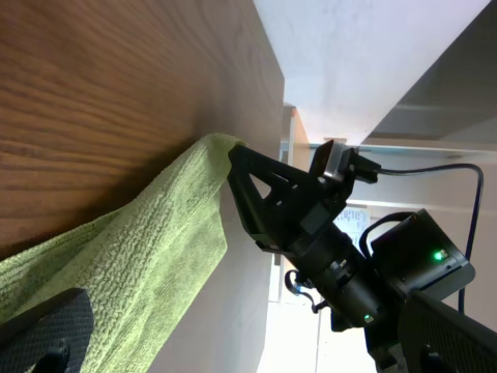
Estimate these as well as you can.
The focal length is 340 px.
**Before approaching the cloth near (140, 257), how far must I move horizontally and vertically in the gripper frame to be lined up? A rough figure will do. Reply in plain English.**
It's 58 mm left and 48 mm down.

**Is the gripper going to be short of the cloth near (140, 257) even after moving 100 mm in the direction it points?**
No.

